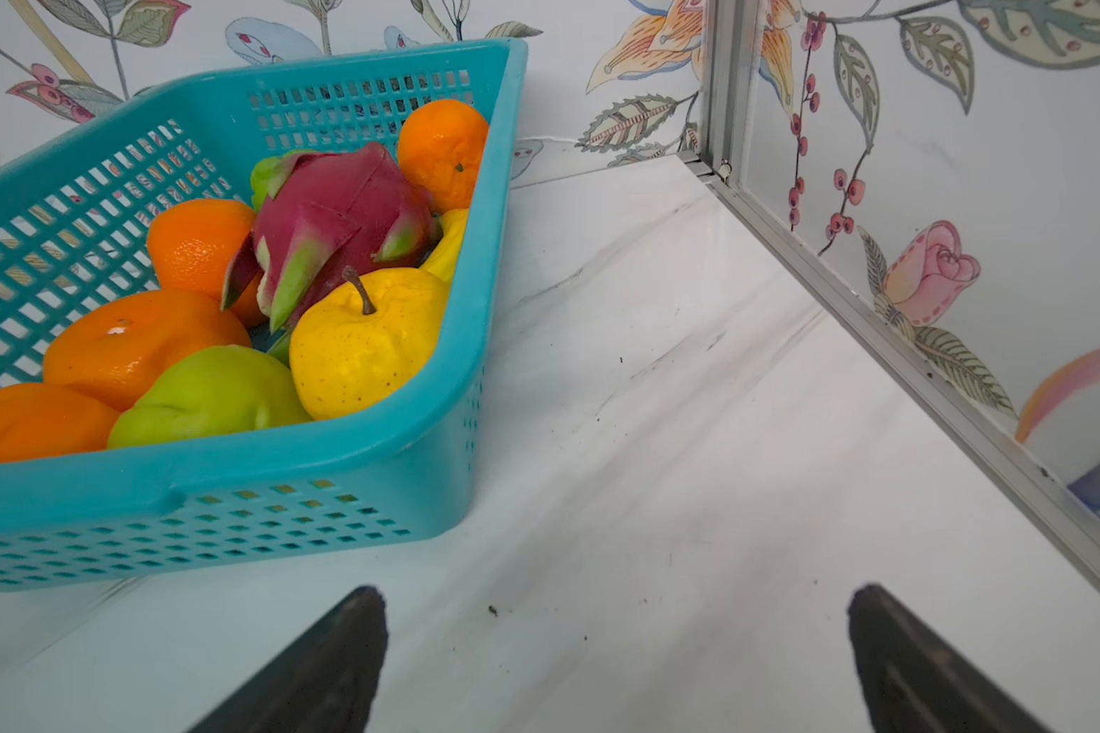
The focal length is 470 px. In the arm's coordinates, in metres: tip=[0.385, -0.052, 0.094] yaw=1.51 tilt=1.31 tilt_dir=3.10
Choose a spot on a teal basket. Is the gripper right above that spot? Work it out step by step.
Teal basket: pixel (85, 504)
Where the gripper would land: (625, 724)
Offset right in the image ≈ -0.110 m
Offset up in the image ≈ 0.018 m
Image right, in the arm's axes = (cos(yaw), sin(yaw)) = (cos(1.51), sin(1.51)) = (0.061, 0.998)
Image up, in the arm's axes = (-sin(yaw), cos(yaw)) = (-0.998, 0.061)
Move = offset right × image right + offset up × image up = -0.110 × (0.061, 0.998) + 0.018 × (-0.998, 0.061) = (-0.025, -0.109) m
Goal = tip + move = (0.385, -0.052) + (-0.025, -0.109) = (0.360, -0.161) m
Distance to move = √((-0.025)² + (-0.109)²) = 0.112 m
Lined up (within 0.02 m)? 0.112 ≥ 0.02, so no
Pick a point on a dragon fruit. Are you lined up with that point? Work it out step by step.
Dragon fruit: pixel (344, 213)
Where the gripper would land: (625, 724)
Offset right in the image ≈ -0.145 m
Offset up in the image ≈ 0.205 m
Image right, in the arm's axes = (cos(yaw), sin(yaw)) = (cos(1.51), sin(1.51)) = (0.061, 0.998)
Image up, in the arm's axes = (-sin(yaw), cos(yaw)) = (-0.998, 0.061)
Move = offset right × image right + offset up × image up = -0.145 × (0.061, 0.998) + 0.205 × (-0.998, 0.061) = (-0.213, -0.132) m
Goal = tip + move = (0.385, -0.052) + (-0.213, -0.132) = (0.172, -0.184) m
Distance to move = √((-0.213)² + (-0.132)²) = 0.251 m
Lined up (within 0.02 m)? 0.251 ≥ 0.02, so no
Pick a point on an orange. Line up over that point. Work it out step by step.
Orange: pixel (109, 357)
Where the gripper would land: (625, 724)
Offset right in the image ≈ -0.226 m
Offset up in the image ≈ 0.121 m
Image right, in the arm's axes = (cos(yaw), sin(yaw)) = (cos(1.51), sin(1.51)) = (0.061, 0.998)
Image up, in the arm's axes = (-sin(yaw), cos(yaw)) = (-0.998, 0.061)
Move = offset right × image right + offset up × image up = -0.226 × (0.061, 0.998) + 0.121 × (-0.998, 0.061) = (-0.135, -0.218) m
Goal = tip + move = (0.385, -0.052) + (-0.135, -0.218) = (0.250, -0.270) m
Distance to move = √((-0.135)² + (-0.218)²) = 0.256 m
Lined up already (within 0.02 m)? 0.256 ≥ 0.02, so no
